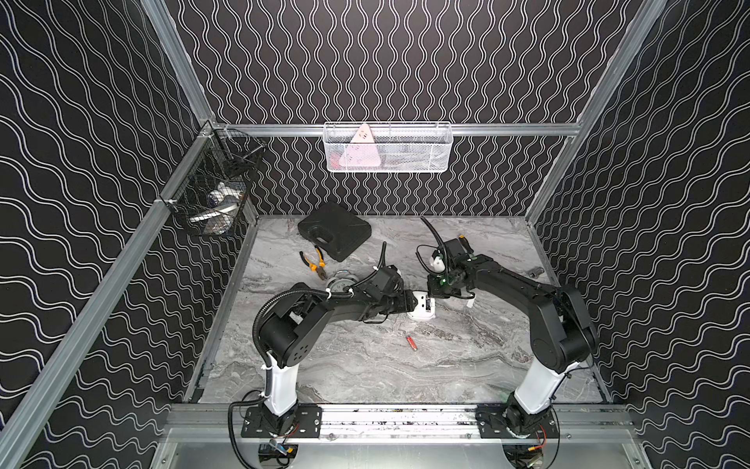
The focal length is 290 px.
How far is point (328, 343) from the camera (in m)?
0.895
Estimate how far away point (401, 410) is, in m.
0.786
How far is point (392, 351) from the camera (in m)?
0.881
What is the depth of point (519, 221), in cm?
122.8
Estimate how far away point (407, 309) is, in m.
0.847
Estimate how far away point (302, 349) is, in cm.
51.1
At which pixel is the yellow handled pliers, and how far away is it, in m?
(320, 269), 1.055 m
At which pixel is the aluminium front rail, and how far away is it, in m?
(342, 424), 0.770 m
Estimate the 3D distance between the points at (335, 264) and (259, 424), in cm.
53.7
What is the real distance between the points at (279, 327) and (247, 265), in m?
0.654
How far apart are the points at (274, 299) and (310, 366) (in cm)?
44.3
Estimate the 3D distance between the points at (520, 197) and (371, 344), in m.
0.837
